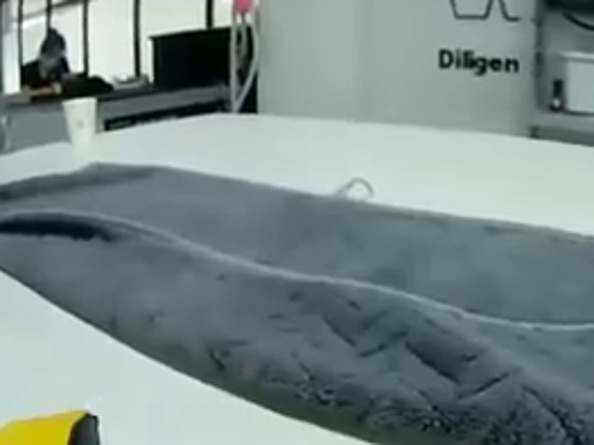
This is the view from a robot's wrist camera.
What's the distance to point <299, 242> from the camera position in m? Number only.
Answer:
0.337
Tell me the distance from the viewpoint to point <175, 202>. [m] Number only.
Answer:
0.435
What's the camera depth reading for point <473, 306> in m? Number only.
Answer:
0.244
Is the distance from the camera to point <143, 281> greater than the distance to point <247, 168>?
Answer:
no
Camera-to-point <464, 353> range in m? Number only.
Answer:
0.189
